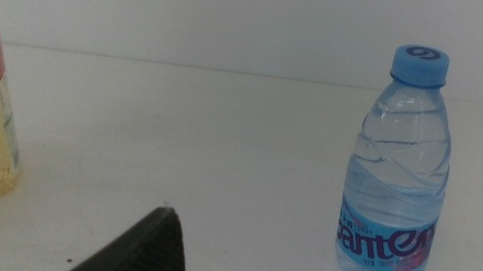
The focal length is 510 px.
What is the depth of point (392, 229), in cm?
31.4
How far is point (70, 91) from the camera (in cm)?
56.0
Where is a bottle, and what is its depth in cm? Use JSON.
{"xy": [397, 170], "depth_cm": 30.4}
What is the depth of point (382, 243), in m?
0.32
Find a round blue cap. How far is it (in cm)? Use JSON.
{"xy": [419, 66], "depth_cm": 28.0}
